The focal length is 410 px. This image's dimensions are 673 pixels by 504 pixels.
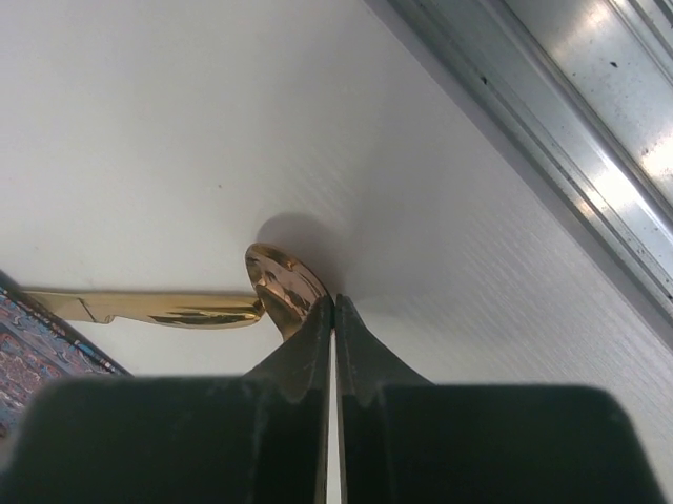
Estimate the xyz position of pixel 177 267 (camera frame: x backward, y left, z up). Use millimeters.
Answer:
(-179, 70, -4)

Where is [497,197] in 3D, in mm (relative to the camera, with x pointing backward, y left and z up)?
(-116, -46, 17)

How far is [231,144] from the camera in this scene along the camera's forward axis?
0.446ft

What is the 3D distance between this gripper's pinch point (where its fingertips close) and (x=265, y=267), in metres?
0.03

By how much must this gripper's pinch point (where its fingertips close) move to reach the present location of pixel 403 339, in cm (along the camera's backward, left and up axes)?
(-0.7, -2.6, -1.4)

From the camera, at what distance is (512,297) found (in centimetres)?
13.1

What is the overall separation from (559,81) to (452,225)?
0.05 meters

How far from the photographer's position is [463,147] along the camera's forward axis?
112 millimetres

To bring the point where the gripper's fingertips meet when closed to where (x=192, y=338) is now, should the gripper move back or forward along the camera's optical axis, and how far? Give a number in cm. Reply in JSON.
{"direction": "forward", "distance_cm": 5.5}

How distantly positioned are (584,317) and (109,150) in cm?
17.7

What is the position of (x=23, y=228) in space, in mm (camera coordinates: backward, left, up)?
(-204, 158, 15)

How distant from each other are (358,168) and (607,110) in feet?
0.23

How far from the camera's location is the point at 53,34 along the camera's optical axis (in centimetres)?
13.7

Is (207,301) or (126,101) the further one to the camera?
(207,301)

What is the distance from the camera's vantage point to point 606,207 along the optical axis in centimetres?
12.0

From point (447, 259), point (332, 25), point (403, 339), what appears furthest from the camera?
point (403, 339)

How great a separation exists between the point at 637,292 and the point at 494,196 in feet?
0.17

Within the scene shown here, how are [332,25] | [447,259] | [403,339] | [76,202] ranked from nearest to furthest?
[332,25]
[447,259]
[403,339]
[76,202]

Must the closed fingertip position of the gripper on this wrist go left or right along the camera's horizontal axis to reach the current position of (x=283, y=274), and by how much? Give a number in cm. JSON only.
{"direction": "left", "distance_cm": 1.9}

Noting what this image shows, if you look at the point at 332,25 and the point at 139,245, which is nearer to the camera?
the point at 332,25

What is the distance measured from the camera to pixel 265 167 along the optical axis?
13.7cm

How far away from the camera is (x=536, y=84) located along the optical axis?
112 millimetres

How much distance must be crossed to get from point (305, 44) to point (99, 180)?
4.27 inches

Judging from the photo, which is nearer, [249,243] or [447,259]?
[447,259]

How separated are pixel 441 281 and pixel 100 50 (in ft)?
0.45

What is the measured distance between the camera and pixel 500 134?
4.36 inches

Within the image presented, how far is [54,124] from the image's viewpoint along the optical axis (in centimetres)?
15.9
